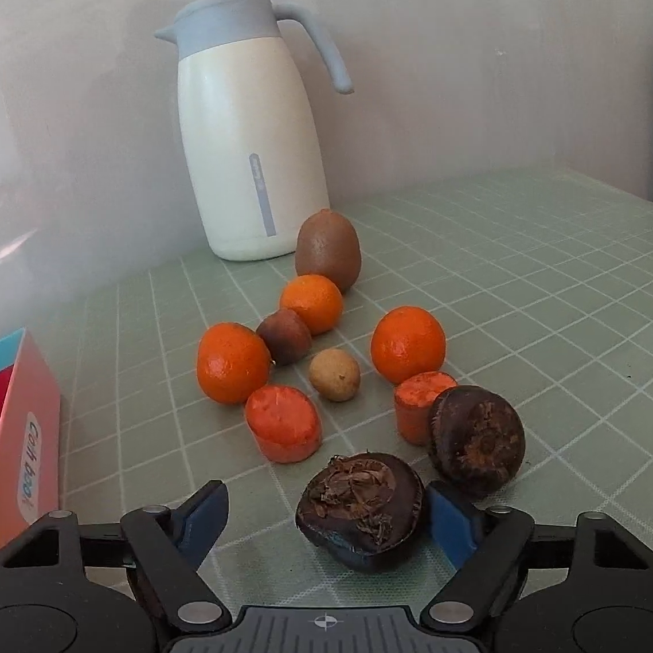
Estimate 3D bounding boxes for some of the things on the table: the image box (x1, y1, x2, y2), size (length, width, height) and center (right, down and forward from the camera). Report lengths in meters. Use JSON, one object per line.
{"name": "dark brown water chestnut", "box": [296, 452, 425, 572], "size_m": [0.038, 0.036, 0.030], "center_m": [0.014, 0.066, 0.136]}
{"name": "orange carrot piece", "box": [245, 385, 322, 463], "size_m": [0.029, 0.026, 0.026], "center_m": [-0.018, 0.045, 0.185]}

